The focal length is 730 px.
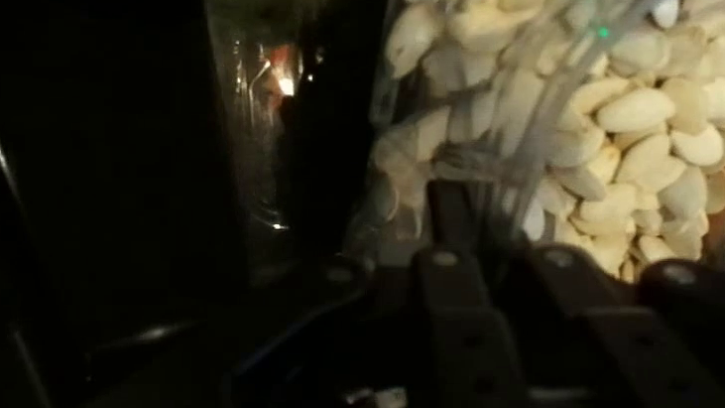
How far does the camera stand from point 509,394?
0.09m

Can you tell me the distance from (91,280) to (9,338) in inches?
1.37

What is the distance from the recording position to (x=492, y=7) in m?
0.16

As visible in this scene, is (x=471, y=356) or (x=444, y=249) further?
(x=444, y=249)

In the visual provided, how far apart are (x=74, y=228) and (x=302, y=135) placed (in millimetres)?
74

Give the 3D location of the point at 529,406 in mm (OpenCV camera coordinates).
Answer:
(19, 23, 88)

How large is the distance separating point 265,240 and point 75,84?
85 millimetres

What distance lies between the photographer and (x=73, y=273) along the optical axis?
21.5cm

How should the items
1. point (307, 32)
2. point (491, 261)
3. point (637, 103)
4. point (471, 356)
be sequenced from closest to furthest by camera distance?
point (471, 356), point (491, 261), point (637, 103), point (307, 32)

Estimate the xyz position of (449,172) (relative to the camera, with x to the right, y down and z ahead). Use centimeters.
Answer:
(2.0, -0.7, 16.6)

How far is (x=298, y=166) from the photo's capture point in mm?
236

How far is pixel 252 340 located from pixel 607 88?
0.384 feet

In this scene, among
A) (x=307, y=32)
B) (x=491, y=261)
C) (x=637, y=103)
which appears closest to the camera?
(x=491, y=261)

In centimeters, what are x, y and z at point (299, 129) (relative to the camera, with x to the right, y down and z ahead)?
(-2.0, -2.4, 22.8)

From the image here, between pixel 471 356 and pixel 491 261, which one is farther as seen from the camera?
pixel 491 261

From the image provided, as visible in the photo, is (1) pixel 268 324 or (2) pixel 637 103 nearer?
(1) pixel 268 324

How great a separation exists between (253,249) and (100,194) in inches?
2.29

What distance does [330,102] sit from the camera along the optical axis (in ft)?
0.75

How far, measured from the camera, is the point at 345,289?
11.7 centimetres

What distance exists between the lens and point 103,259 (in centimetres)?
21.8

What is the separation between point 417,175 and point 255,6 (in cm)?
7.2

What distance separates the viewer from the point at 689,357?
3.85 inches

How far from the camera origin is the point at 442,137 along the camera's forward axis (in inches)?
6.53
